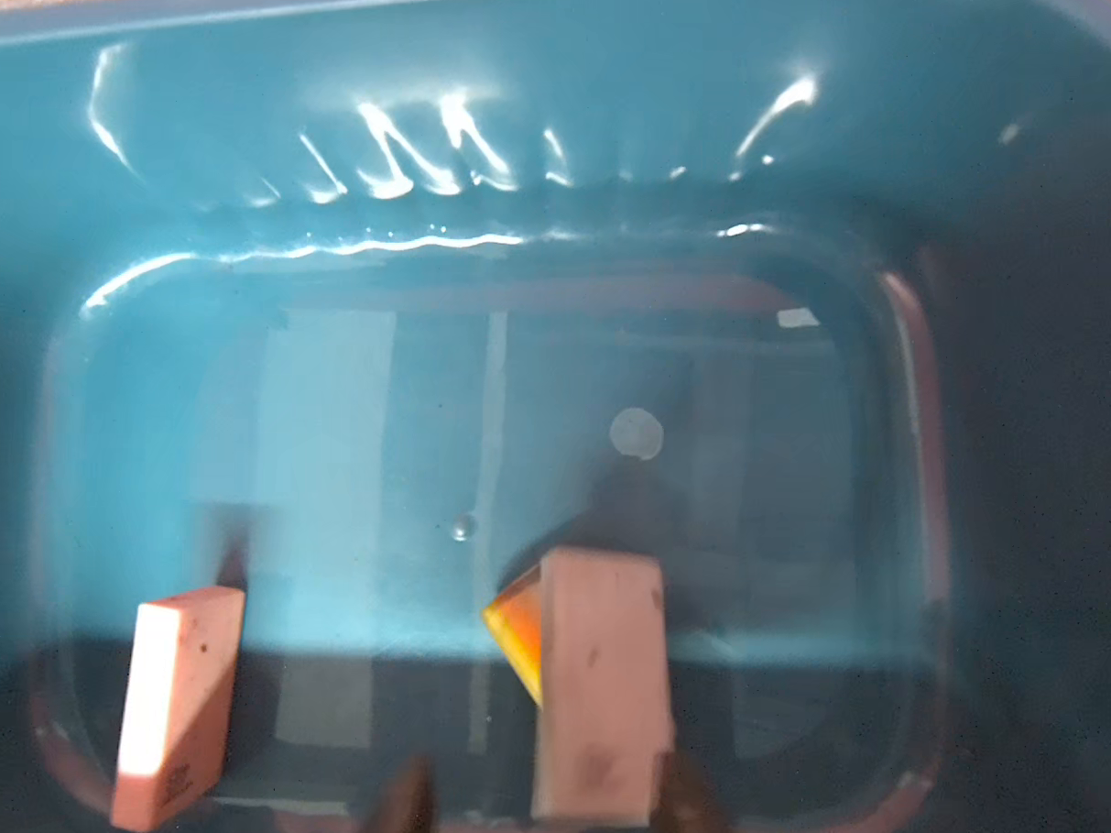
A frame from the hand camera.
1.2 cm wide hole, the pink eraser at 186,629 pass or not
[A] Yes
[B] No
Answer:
B
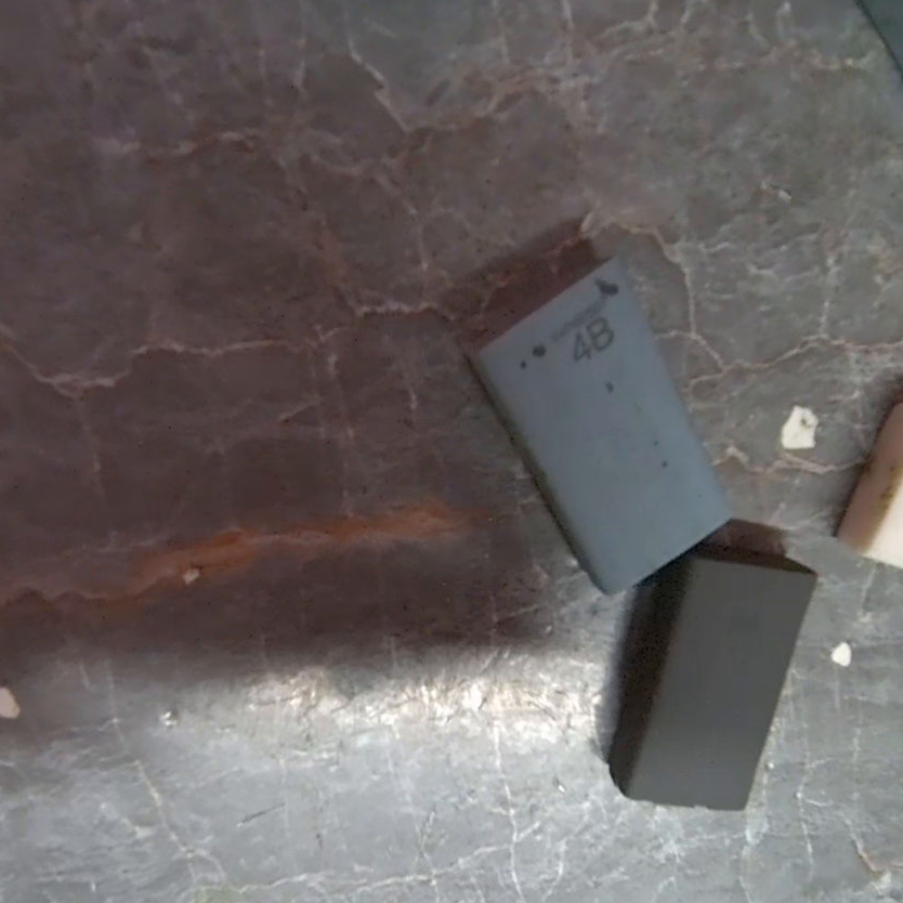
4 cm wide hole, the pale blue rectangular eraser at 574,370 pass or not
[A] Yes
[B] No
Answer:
A
